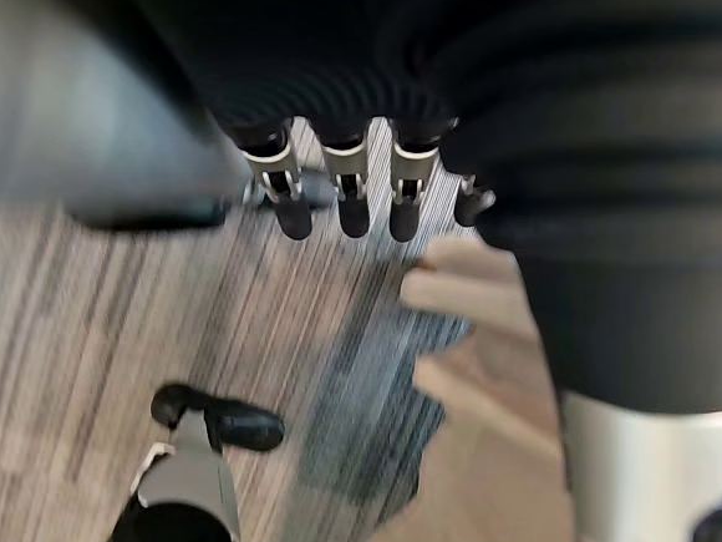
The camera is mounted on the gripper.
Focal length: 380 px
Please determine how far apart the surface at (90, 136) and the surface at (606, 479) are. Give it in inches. 6.6 inches.
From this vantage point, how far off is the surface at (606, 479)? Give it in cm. 6.0 centimetres.
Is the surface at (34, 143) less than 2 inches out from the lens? No.
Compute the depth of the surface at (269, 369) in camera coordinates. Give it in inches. 24.2 inches.
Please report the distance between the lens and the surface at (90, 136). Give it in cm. 12.9 centimetres.
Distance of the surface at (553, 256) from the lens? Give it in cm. 5.4 centimetres.
